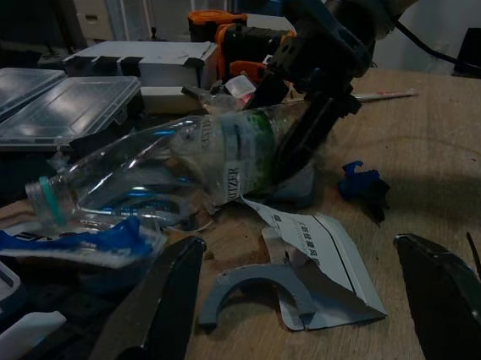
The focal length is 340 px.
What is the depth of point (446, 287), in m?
0.078
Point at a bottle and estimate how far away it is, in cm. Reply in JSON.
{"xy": [148, 175], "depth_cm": 24.1}
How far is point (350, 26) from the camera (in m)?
0.249
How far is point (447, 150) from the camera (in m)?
0.349
